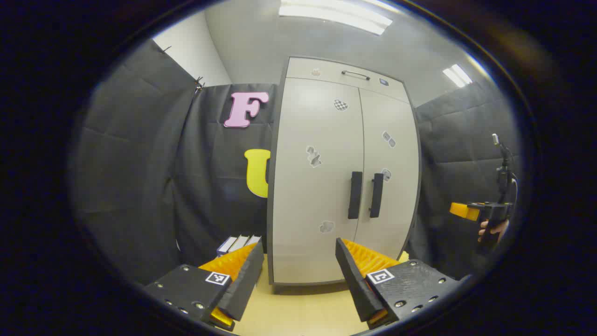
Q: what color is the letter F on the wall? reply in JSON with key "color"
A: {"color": "pink"}
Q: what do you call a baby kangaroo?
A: a joey
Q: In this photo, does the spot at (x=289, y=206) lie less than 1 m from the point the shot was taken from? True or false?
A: true
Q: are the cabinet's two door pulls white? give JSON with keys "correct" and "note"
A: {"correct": false, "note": "the two door pulls are black, not white"}
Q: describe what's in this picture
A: A fisheye view past two gripper jaws shows a tall pale two-door cabinet with stickers on it, dark cloth hung around it, big decorative letters on the left, and another gripper-like device at the right edge.
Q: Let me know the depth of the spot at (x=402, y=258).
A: 0.517 m
